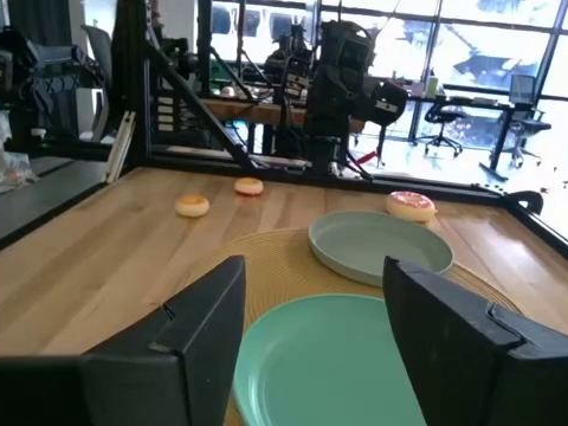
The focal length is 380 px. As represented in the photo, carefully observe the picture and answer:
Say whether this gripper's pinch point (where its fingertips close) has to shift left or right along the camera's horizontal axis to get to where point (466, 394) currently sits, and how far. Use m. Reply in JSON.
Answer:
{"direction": "right", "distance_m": 0.022}

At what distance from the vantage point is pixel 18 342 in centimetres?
30.9

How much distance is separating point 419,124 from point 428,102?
13.92 inches

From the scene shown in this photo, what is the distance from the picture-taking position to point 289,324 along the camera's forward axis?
1.112ft

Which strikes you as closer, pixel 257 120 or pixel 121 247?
pixel 121 247

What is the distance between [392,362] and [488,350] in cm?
28.3

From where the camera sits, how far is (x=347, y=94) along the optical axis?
0.557 meters

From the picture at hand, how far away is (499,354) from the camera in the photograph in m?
0.060

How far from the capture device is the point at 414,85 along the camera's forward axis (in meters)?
4.307

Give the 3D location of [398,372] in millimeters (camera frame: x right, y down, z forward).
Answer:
(93, 129, 311)

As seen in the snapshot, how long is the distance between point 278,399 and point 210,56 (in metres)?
2.029

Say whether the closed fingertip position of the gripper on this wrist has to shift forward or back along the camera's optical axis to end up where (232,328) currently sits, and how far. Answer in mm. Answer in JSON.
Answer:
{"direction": "back", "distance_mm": 23}

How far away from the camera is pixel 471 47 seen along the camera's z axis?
4.132 meters

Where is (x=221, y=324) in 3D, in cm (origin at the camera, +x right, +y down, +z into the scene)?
(-1.2, 2.2, 7.6)

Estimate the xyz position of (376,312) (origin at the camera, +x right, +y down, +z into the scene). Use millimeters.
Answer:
(87, 94, 361)

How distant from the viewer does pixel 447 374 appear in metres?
0.075

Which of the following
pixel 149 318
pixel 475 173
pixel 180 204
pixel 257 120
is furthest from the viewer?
pixel 475 173

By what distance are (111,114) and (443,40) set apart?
4302mm

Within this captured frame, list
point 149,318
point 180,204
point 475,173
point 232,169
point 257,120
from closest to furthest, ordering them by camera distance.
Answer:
point 149,318 < point 180,204 < point 232,169 < point 257,120 < point 475,173

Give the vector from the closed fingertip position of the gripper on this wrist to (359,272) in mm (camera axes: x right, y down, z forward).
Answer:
(71, 47, 313)

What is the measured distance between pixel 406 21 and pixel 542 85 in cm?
163.8

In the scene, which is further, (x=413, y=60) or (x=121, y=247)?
(x=413, y=60)

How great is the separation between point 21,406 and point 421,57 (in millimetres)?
4779

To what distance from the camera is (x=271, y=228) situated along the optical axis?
55.7cm

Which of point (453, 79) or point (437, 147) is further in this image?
point (437, 147)

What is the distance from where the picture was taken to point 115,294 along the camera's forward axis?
38.1 centimetres

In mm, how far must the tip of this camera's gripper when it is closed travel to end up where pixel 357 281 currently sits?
334
